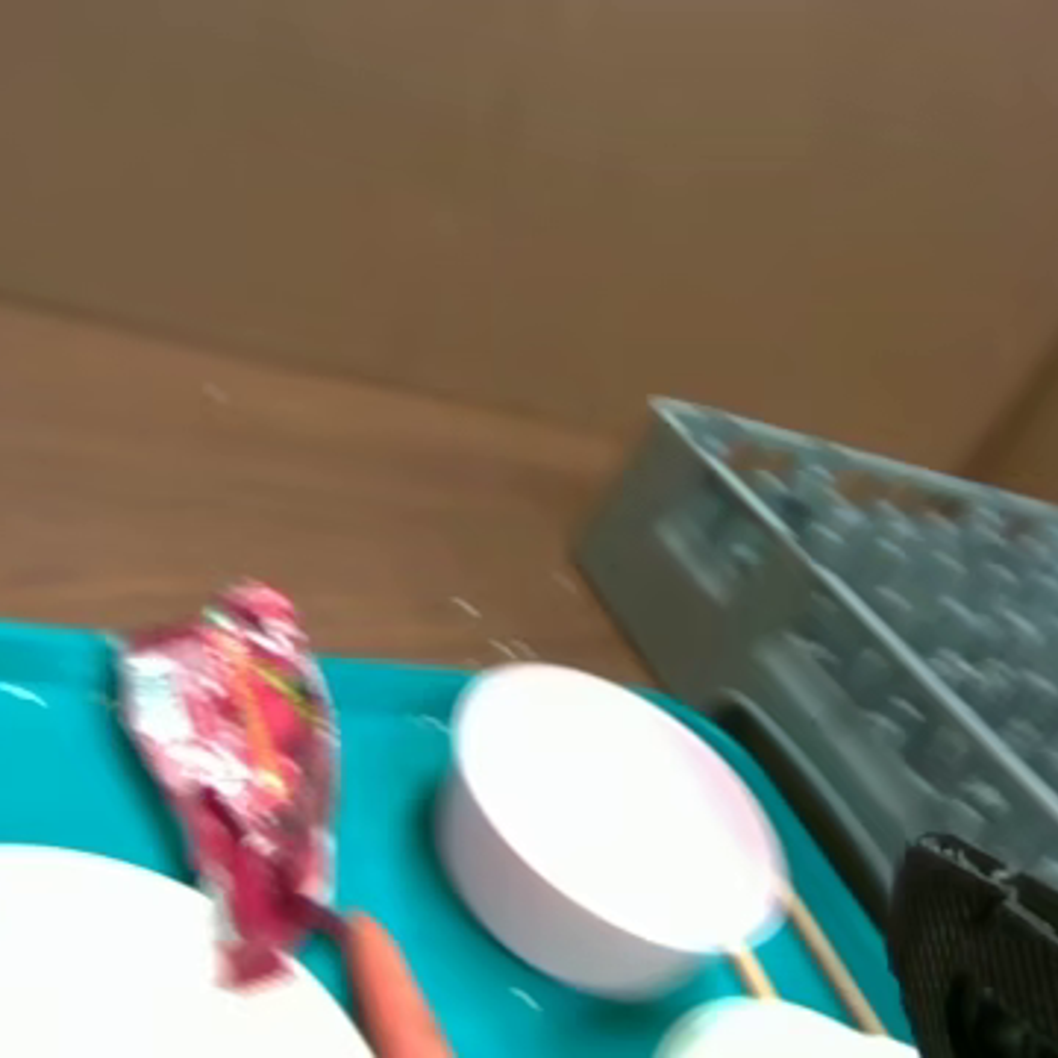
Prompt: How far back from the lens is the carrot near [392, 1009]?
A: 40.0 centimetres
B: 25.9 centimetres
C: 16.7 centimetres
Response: B

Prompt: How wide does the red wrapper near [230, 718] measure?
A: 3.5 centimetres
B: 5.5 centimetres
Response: B

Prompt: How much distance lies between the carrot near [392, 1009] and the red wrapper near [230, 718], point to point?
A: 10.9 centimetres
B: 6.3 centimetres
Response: A

